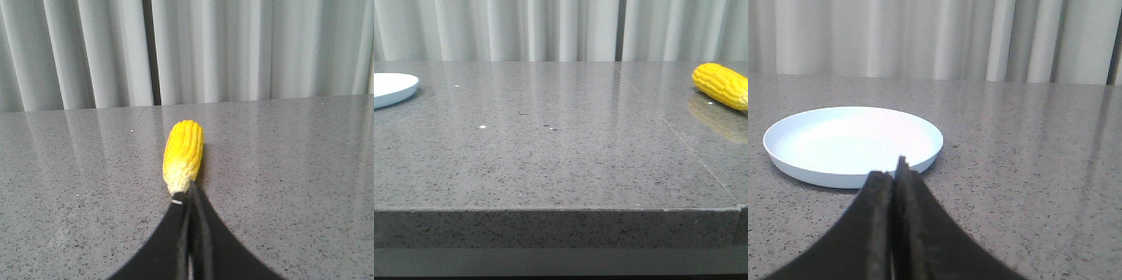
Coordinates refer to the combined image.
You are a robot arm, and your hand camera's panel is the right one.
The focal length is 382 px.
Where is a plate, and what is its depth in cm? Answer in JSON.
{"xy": [853, 145], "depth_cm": 42.4}
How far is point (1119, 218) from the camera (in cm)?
30.4
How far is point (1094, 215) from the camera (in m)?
0.31
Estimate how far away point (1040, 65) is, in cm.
77.1
